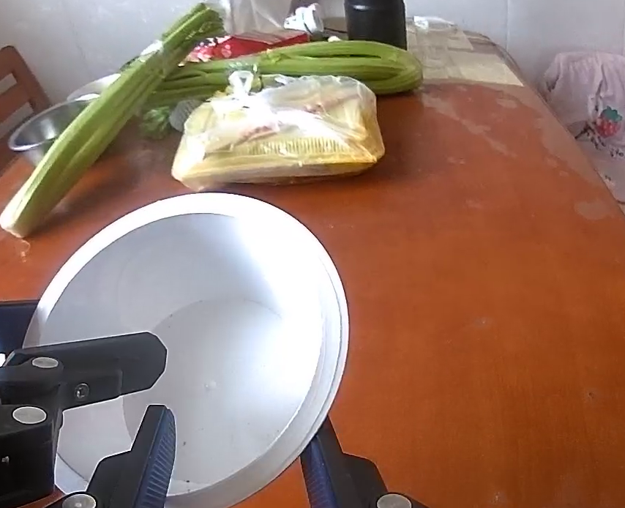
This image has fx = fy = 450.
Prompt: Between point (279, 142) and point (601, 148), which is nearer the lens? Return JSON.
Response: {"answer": "point (279, 142)"}

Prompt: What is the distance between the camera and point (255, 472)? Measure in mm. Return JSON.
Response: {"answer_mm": 96}

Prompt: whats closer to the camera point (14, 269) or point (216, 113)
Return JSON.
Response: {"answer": "point (14, 269)"}

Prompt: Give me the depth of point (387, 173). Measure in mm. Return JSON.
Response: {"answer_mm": 464}

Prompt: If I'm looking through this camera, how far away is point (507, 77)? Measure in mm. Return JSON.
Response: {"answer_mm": 680}

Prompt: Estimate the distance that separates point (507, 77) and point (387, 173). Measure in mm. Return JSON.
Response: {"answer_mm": 402}

